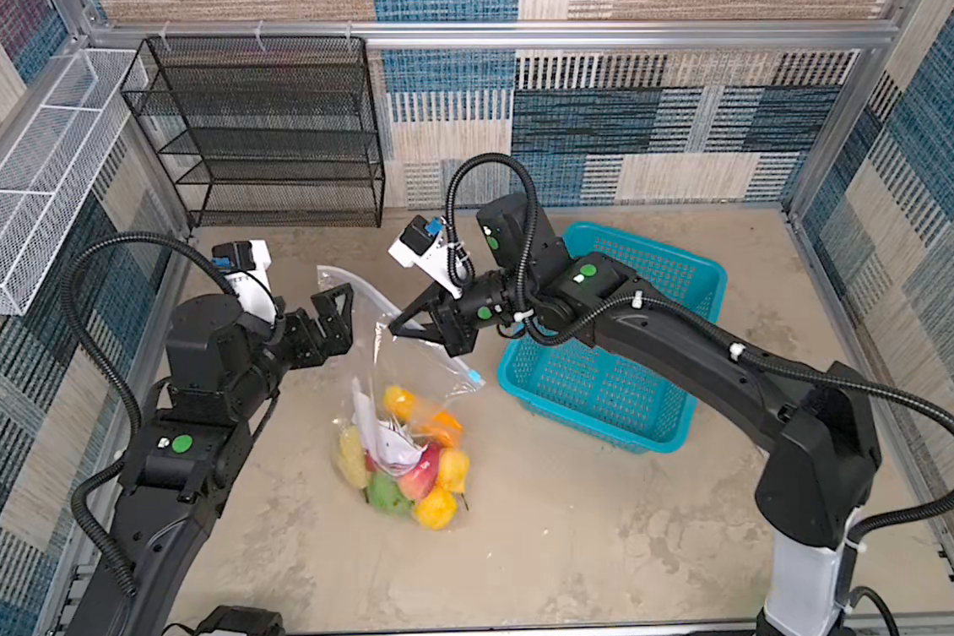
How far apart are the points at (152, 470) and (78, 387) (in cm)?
53.2
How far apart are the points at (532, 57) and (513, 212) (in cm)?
49.8
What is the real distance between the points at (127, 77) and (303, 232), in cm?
40.9
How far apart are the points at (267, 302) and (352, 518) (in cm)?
33.7
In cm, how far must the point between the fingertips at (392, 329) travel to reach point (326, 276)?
11.9
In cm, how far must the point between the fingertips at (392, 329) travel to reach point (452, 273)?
12.2
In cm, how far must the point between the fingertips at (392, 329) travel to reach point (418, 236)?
13.7
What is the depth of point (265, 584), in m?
0.819
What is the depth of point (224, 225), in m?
1.205
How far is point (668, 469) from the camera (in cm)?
90.8
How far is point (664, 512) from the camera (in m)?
0.872
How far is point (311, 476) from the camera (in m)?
0.911
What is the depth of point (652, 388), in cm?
99.4
